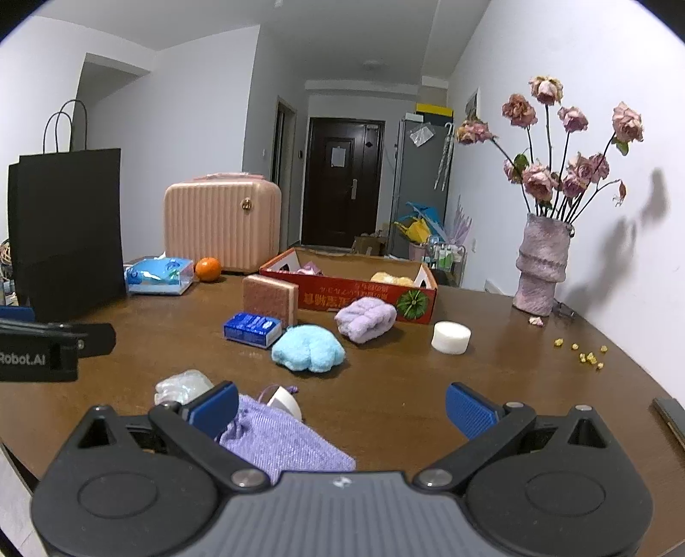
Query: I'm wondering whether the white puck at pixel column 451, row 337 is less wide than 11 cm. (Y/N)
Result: Y
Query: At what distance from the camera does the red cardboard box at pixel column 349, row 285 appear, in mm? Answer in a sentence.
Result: In this image, the depth of the red cardboard box at pixel column 349, row 285 is roughly 563 mm.
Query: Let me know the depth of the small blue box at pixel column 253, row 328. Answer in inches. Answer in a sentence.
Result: The z-distance from the camera to the small blue box at pixel column 253, row 328 is 17.5 in.
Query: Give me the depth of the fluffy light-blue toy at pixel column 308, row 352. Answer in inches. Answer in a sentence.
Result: Along the camera's viewing axis, the fluffy light-blue toy at pixel column 308, row 352 is 15.5 in out.
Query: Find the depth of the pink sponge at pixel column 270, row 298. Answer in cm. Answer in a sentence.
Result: The pink sponge at pixel column 270, row 298 appears at a camera distance of 50.0 cm.
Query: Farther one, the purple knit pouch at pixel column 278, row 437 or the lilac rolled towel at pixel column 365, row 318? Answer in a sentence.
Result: Checking the purple knit pouch at pixel column 278, row 437 against the lilac rolled towel at pixel column 365, row 318, the farther from the camera turns out to be the lilac rolled towel.
